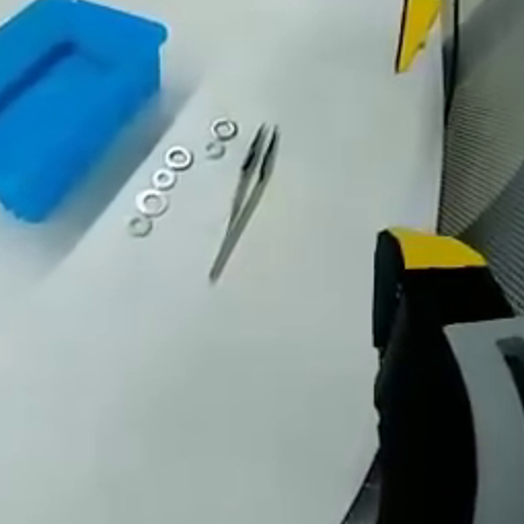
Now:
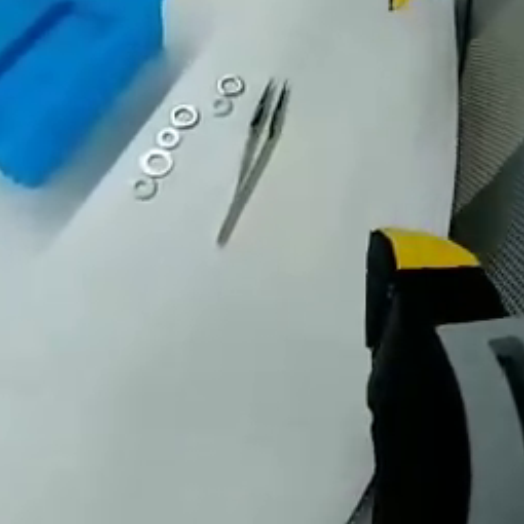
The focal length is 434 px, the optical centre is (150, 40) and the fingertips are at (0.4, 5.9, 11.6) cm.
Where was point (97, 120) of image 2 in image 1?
[96, 158]
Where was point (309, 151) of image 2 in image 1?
[299, 193]
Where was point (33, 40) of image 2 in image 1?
[36, 77]
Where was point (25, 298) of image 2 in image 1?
[24, 324]
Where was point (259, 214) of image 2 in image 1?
[250, 251]
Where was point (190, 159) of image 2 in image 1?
[183, 199]
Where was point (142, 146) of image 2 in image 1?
[139, 186]
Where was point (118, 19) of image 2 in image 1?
[117, 62]
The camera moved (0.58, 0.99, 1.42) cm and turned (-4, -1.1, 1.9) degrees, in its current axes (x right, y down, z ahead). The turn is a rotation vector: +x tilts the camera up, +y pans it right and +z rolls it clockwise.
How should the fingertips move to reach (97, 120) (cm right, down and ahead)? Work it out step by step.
In image 1: (96, 158)
Lens distortion: too large to triangulate
Depth by eye: about 28.5 cm
Right of the camera = (x - centre x) * depth / focal length = (97 - 150) * 28.5 / 434 = -3.5 cm
Down from the camera = (y - centre y) * depth / focal length = (120 - 40) * 28.5 / 434 = 5.3 cm
Offset = (right, down, depth) - fingertips = (-3.5, 5.3, 28.5) - (0.4, 5.9, 11.6) = (-3.9, -0.6, 16.9) cm
Is that point where the fingertips would close? no
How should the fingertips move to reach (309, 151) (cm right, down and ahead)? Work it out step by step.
In image 1: (299, 193)
Lens distortion: too large to triangulate
Depth by eye: about 25.0 cm
Right of the camera: about 9.9 cm
Down from the camera: about 6.8 cm
Offset = (right, down, depth) - fingertips = (9.9, 6.8, 25.0) - (0.4, 5.9, 11.6) = (9.5, 0.9, 13.4) cm
Is that point where the fingertips would close? no
